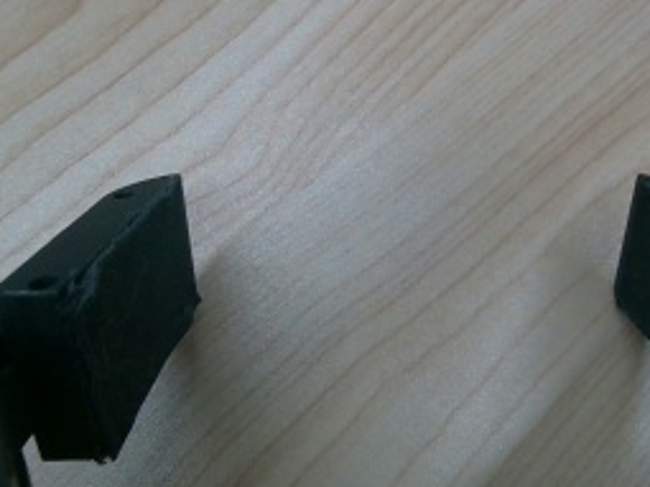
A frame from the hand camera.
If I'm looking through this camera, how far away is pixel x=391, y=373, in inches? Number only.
4

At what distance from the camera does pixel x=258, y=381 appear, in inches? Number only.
4

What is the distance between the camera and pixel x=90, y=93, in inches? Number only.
5

